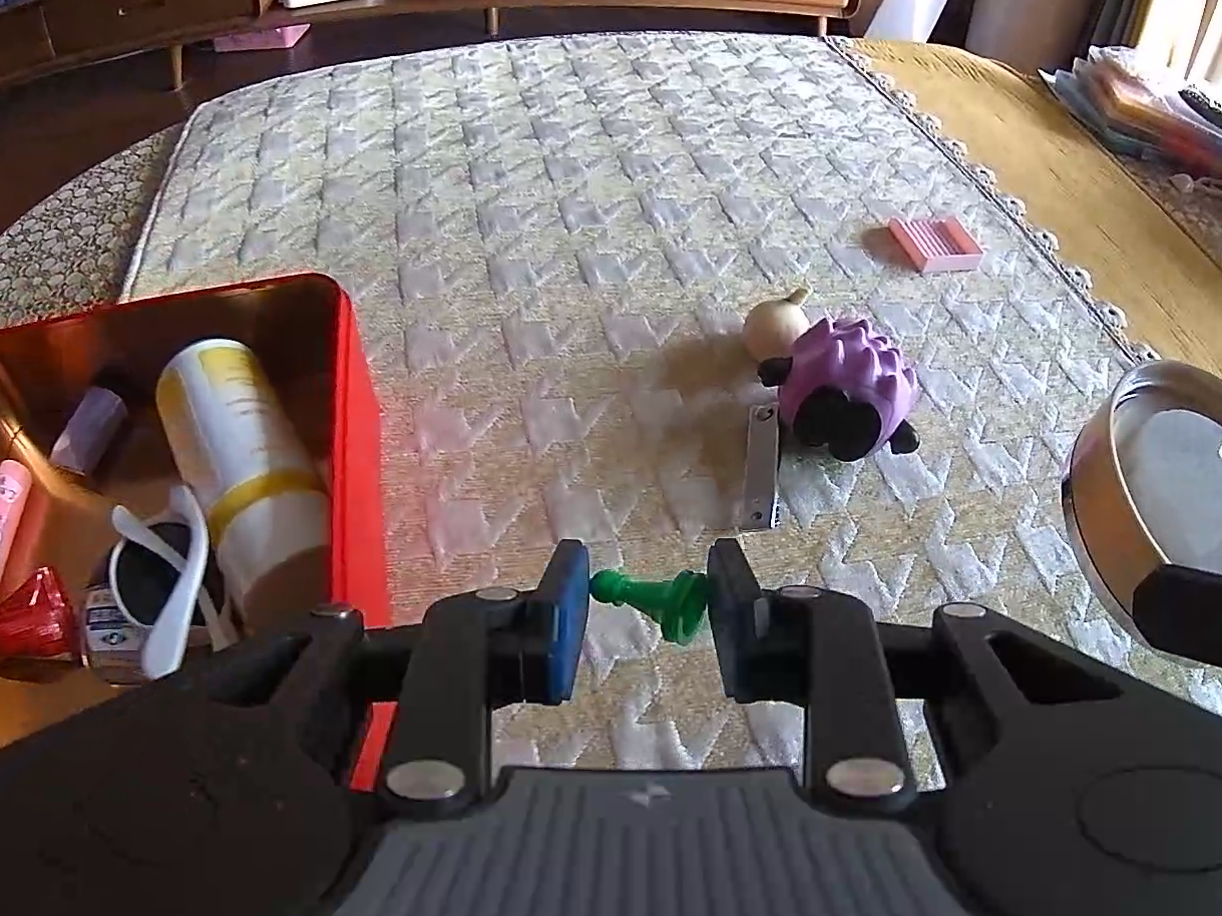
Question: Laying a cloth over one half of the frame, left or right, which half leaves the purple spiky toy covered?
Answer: right

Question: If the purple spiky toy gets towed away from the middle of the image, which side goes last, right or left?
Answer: left

